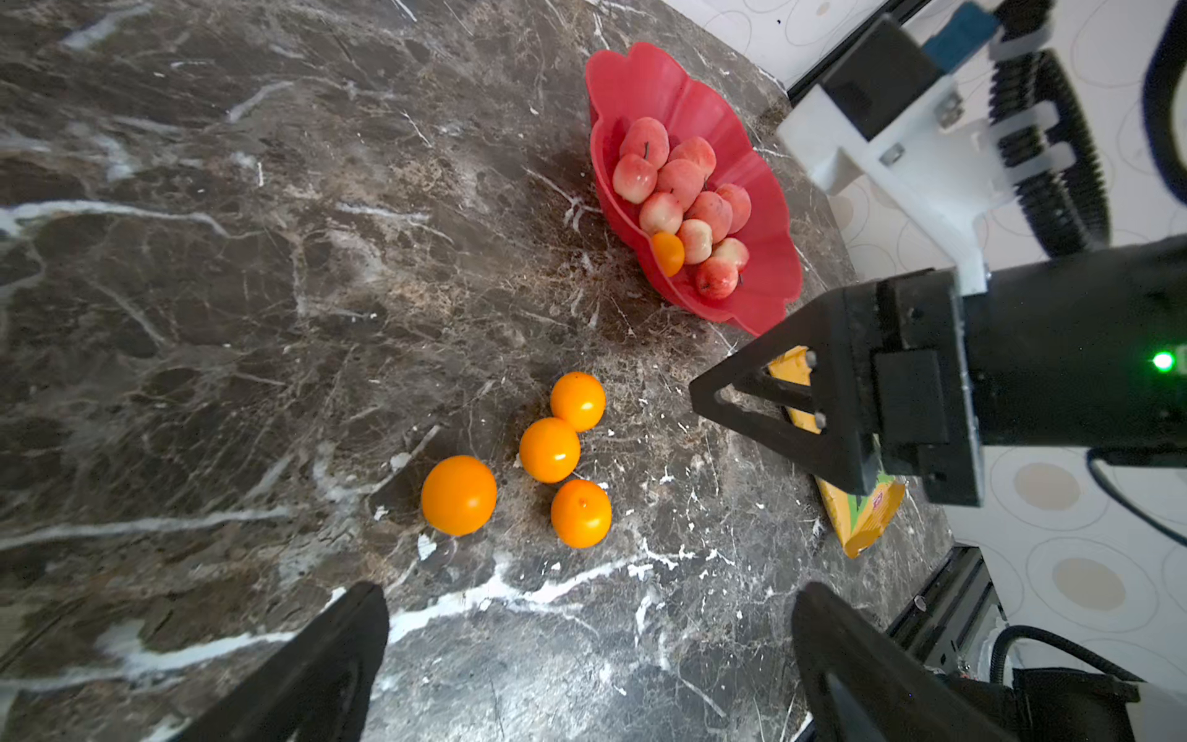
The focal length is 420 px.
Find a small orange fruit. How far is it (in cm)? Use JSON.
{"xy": [459, 483], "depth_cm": 18.4}
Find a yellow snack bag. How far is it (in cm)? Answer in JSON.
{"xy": [859, 516], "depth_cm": 39.2}
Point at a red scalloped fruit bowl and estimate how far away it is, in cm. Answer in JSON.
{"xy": [637, 86], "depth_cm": 35.3}
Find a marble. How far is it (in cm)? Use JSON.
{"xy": [315, 264], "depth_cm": 20.3}
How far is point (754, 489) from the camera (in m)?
0.35
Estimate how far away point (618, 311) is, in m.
0.31
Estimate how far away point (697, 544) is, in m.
0.29
